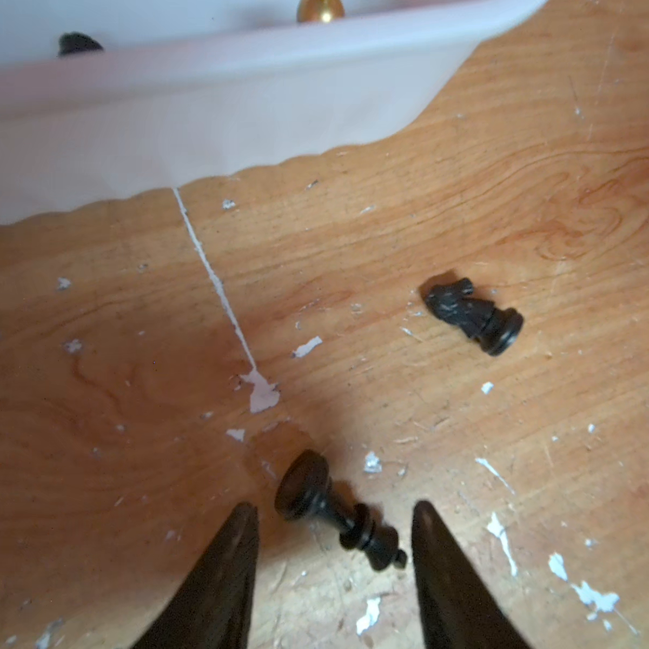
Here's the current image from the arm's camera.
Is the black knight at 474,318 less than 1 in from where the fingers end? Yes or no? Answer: no
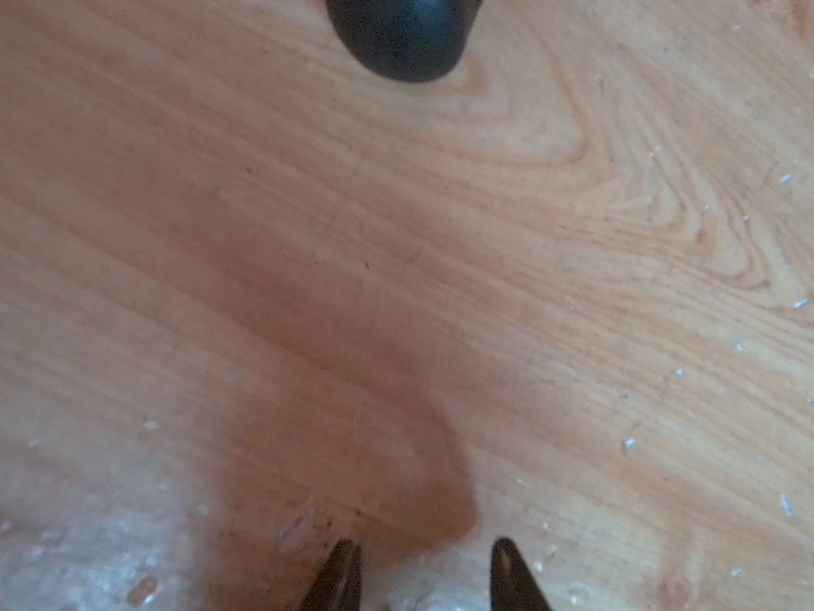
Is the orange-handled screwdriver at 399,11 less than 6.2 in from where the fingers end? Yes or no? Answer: yes
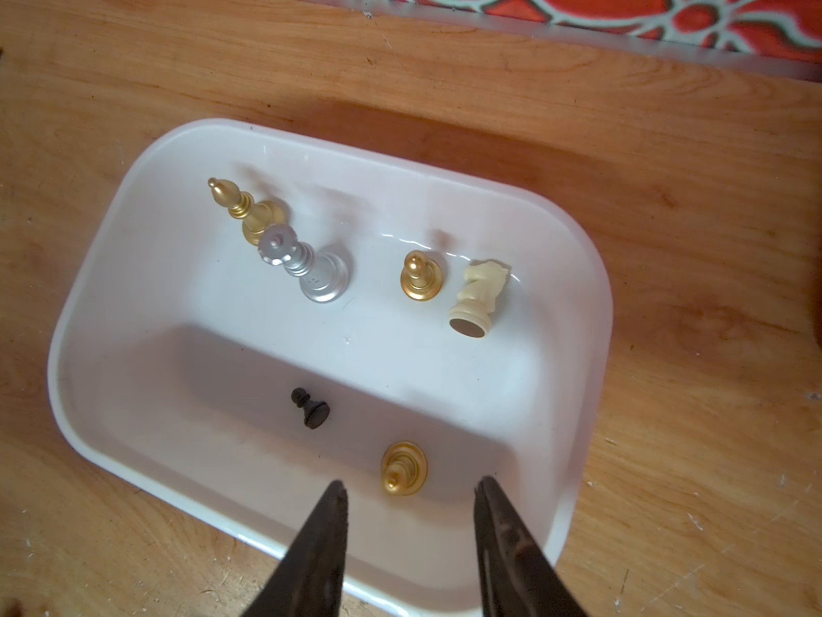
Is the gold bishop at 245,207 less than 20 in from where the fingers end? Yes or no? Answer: yes
